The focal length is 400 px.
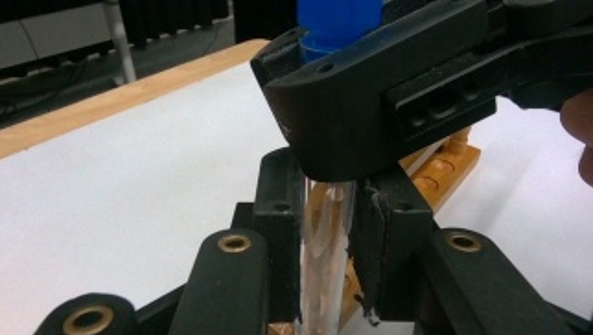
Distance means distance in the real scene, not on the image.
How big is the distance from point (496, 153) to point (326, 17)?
35.0 cm

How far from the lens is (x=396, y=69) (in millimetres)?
68

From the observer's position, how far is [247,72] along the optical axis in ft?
1.646

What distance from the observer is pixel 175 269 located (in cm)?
25.7

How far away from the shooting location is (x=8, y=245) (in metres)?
0.269

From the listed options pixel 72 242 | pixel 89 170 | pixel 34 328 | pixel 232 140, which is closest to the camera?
pixel 34 328

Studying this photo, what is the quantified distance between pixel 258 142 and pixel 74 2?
1.949m

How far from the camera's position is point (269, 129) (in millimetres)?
396

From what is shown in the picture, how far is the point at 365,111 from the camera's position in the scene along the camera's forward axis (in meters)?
0.069

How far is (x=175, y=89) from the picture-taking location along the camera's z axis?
509 mm

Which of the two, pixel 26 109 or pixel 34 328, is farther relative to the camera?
pixel 26 109

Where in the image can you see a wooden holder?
[439, 162]

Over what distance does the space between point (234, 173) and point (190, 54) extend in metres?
2.031

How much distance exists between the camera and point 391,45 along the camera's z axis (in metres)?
0.067

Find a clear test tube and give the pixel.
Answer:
(321, 265)

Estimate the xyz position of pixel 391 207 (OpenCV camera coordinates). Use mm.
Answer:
(16, 7, 68)

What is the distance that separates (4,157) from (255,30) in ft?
3.829

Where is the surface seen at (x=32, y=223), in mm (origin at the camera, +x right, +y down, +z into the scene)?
(-193, 41, 285)

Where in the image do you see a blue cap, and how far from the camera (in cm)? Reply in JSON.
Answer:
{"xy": [341, 0], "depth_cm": 6.6}

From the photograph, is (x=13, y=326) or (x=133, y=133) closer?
(x=13, y=326)
